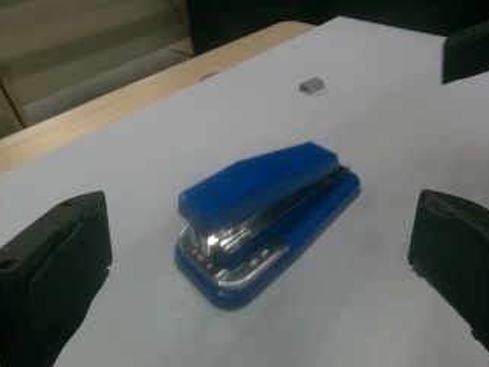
- Could you tell me how far apart the small grey block at x=310, y=86 and the stapler at x=259, y=210 really are?
A. 21.4 centimetres
B. 41.0 centimetres
- A. 21.4 centimetres
- What would a ruler say the stapler at x=259, y=210 is, lengthwise?
A. 18.2 centimetres
B. 11.3 centimetres
- B. 11.3 centimetres
- Compare the stapler at x=259, y=210 with the small grey block: which one is closer to the camera?
A. the stapler
B. the small grey block
- A. the stapler
